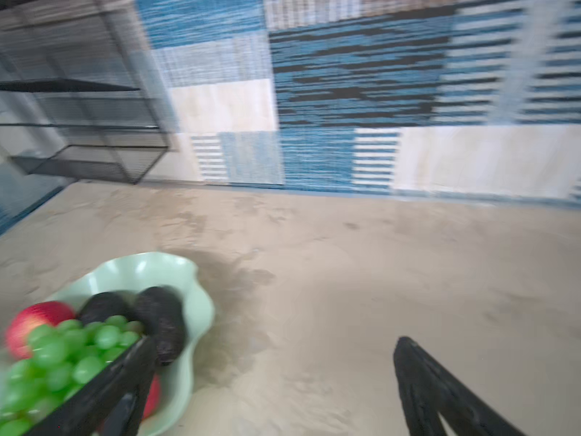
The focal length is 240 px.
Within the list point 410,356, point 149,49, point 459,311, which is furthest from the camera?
point 149,49

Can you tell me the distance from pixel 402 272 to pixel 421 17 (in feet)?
1.02

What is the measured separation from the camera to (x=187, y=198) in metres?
0.52

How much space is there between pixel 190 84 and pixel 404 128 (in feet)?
1.27

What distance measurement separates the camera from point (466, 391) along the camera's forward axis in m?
0.07

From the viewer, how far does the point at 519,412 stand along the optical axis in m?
0.23

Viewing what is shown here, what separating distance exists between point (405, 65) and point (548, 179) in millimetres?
282

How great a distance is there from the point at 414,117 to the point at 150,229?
499 mm

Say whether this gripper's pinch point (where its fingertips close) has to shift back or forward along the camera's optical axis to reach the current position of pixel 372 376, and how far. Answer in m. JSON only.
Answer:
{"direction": "forward", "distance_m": 0.163}

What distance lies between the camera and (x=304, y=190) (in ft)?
1.71

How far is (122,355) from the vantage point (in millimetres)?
78

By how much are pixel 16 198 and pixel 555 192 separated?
1.12 m

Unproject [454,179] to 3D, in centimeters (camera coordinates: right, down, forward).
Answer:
(27.9, -6.3, 44.1)

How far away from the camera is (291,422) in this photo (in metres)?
0.23

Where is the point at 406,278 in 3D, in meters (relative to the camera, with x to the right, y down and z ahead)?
(0.151, 0.074, 0.335)

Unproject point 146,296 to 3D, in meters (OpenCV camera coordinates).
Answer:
(-0.174, 0.088, 0.285)

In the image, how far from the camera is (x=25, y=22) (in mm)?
432

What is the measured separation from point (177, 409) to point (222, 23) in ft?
1.54

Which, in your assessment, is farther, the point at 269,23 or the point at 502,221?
the point at 502,221

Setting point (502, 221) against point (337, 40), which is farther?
point (502, 221)

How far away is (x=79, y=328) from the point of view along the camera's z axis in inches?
9.08

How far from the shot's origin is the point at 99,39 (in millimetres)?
426

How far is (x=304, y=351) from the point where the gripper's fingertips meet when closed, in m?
0.21

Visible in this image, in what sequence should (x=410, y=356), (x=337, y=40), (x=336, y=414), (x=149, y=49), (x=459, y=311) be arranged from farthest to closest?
(x=149, y=49) > (x=337, y=40) > (x=459, y=311) > (x=336, y=414) > (x=410, y=356)

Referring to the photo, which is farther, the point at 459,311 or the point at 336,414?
the point at 459,311

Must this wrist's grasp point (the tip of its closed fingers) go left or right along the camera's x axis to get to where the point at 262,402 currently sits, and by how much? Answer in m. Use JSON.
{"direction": "left", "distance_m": 0.021}

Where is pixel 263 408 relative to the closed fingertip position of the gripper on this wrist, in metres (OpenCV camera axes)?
(-0.020, 0.128, 0.150)
